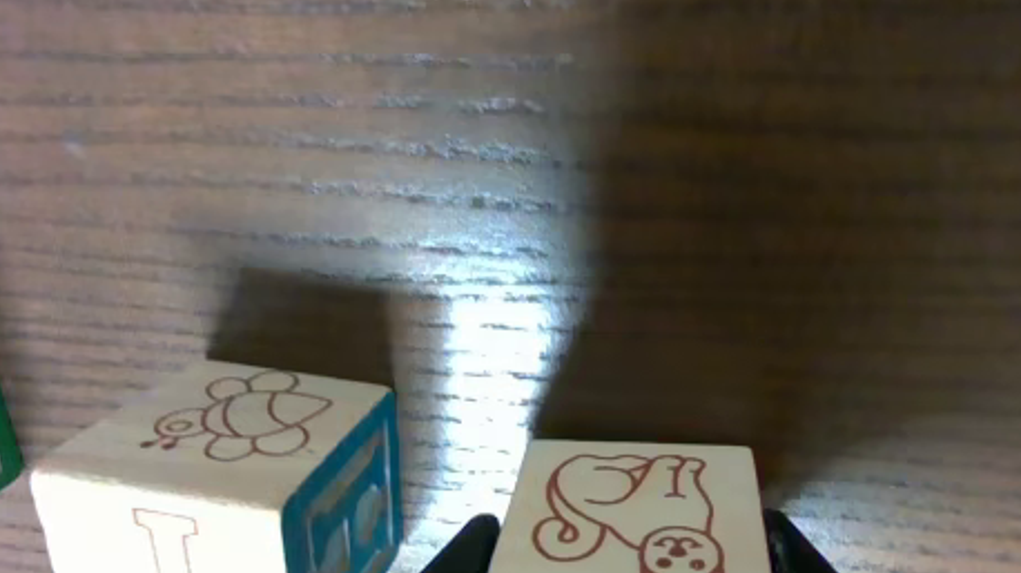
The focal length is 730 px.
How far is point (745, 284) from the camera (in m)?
0.090
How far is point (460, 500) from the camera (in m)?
0.109
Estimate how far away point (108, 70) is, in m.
0.092
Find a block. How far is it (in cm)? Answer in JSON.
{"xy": [217, 500], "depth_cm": 7.7}
